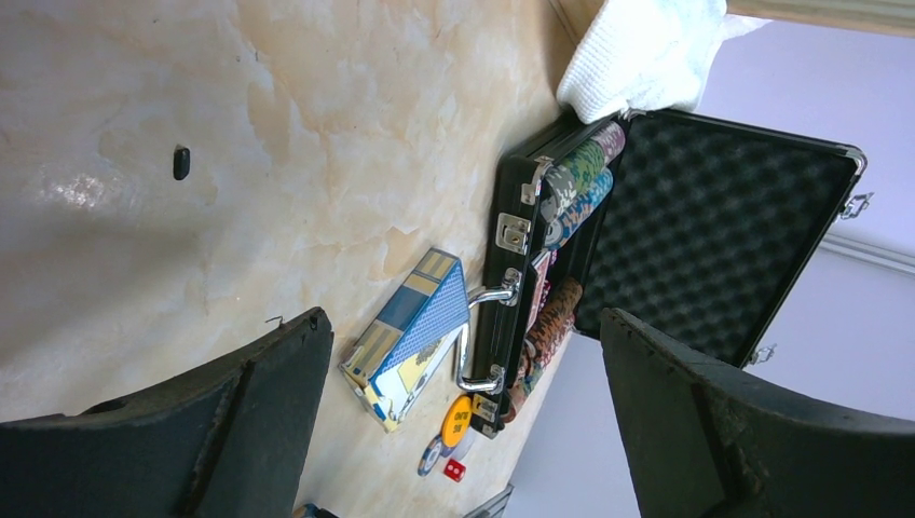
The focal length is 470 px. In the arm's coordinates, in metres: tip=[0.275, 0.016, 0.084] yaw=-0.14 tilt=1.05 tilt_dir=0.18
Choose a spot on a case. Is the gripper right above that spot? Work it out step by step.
Case: pixel (691, 248)
Spot straight below the gripper: (294, 250)
Offset right in the image ≈ 0.398 m
Offset up in the image ≈ -0.174 m
Image right, in the arm's axes = (cos(yaw), sin(yaw)) = (cos(-0.14), sin(-0.14)) = (0.990, -0.140)
Image up, in the arm's axes = (-sin(yaw), cos(yaw)) = (0.140, 0.990)
Move = offset right × image right + offset up × image up = 0.398 × (0.990, -0.140) + (-0.174) × (0.140, 0.990) = (0.370, -0.228) m
Goal = tip + move = (0.275, 0.016) + (0.370, -0.228) = (0.645, -0.212) m
Length of the move = √(0.370² + (-0.228)²) = 0.435 m
Lined up (within 0.02 m)? 0.435 ≥ 0.02, so no
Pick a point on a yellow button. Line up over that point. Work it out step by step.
Yellow button: pixel (455, 425)
Spot straight below the gripper: (294, 250)
Offset right in the image ≈ 0.135 m
Offset up in the image ≈ -0.274 m
Image right, in the arm's axes = (cos(yaw), sin(yaw)) = (cos(-0.14), sin(-0.14)) = (0.990, -0.140)
Image up, in the arm's axes = (-sin(yaw), cos(yaw)) = (0.140, 0.990)
Move = offset right × image right + offset up × image up = 0.135 × (0.990, -0.140) + (-0.274) × (0.140, 0.990) = (0.095, -0.290) m
Goal = tip + move = (0.275, 0.016) + (0.095, -0.290) = (0.370, -0.274) m
Length of the move = √(0.095² + (-0.290)²) = 0.305 m
Lined up before the move (within 0.02 m)? 0.305 ≥ 0.02, so no
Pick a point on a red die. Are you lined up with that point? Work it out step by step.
Red die: pixel (455, 468)
Spot straight below the gripper: (294, 250)
Offset right in the image ≈ 0.138 m
Offset up in the image ≈ -0.351 m
Image right, in the arm's axes = (cos(yaw), sin(yaw)) = (cos(-0.14), sin(-0.14)) = (0.990, -0.140)
Image up, in the arm's axes = (-sin(yaw), cos(yaw)) = (0.140, 0.990)
Move = offset right × image right + offset up × image up = 0.138 × (0.990, -0.140) + (-0.351) × (0.140, 0.990) = (0.087, -0.367) m
Goal = tip + move = (0.275, 0.016) + (0.087, -0.367) = (0.362, -0.351) m
Length of the move = √(0.087² + (-0.367)²) = 0.377 m
Lined up (within 0.02 m)? 0.377 ≥ 0.02, so no
